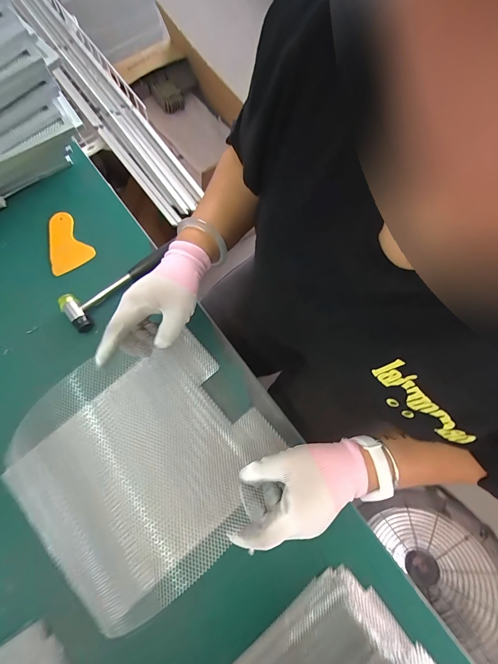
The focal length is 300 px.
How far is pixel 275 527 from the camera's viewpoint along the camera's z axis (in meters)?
0.288

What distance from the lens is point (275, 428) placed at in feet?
1.450

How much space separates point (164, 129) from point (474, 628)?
5.261ft

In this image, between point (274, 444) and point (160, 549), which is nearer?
point (160, 549)

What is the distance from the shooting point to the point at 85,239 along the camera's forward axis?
494 millimetres

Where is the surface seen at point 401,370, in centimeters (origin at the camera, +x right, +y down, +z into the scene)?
(13.2, 3.3, 26.1)

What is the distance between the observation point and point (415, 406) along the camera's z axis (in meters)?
0.273

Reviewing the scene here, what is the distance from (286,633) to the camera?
37.2 cm

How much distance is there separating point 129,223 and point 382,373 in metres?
0.443

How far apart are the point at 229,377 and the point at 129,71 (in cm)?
113.5

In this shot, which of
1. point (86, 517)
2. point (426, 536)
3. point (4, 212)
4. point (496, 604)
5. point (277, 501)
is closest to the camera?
point (277, 501)

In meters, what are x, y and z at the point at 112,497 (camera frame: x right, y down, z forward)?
(-0.173, 0.211, 0.386)

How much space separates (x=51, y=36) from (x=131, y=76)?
0.240 meters

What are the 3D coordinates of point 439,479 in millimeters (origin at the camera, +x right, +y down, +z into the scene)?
(221, 171, 351)

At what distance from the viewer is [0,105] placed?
413mm

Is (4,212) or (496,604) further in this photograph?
(496,604)

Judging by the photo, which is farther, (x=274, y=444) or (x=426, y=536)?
(x=426, y=536)

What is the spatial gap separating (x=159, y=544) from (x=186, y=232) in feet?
1.264

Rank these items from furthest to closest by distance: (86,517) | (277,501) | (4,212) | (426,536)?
(426,536)
(4,212)
(86,517)
(277,501)

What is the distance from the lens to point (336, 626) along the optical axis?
1.113 ft

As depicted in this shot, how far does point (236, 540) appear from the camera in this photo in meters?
0.300

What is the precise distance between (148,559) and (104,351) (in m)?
0.247

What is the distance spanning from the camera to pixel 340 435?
1.613 ft
